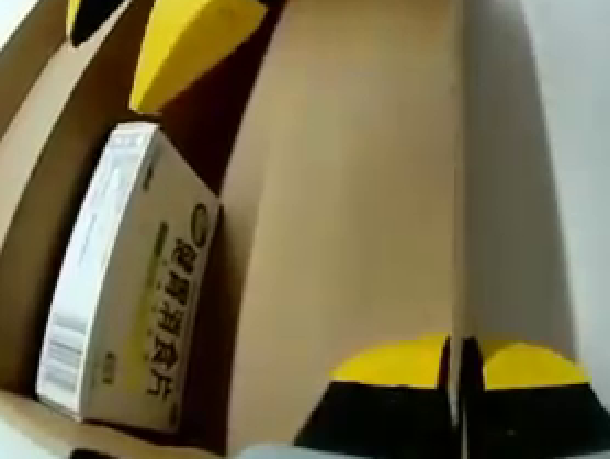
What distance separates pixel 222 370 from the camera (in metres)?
0.194

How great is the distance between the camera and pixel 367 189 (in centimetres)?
20.4

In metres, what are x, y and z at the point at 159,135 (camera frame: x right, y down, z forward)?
(-0.061, -0.035, 0.181)

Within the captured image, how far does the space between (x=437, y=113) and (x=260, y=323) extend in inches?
5.00

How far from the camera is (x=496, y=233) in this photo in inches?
6.94

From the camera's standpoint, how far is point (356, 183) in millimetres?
208

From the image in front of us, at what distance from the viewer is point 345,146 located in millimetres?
220

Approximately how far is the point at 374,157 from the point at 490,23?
0.111 metres

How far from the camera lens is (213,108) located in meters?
0.266

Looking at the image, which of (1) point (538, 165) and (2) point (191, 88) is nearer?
(1) point (538, 165)

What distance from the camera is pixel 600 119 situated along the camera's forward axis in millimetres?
177

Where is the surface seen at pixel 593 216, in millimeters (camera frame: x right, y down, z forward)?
(115, -2, 162)

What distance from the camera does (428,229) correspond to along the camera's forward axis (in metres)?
0.185

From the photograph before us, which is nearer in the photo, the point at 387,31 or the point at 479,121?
the point at 479,121

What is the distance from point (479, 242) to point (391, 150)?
0.198 ft

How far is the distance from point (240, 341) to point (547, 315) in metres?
0.125

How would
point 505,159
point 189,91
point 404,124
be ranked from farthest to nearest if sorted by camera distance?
point 189,91, point 404,124, point 505,159

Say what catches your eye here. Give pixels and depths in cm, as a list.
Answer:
- lid (352,174): 21.1 cm
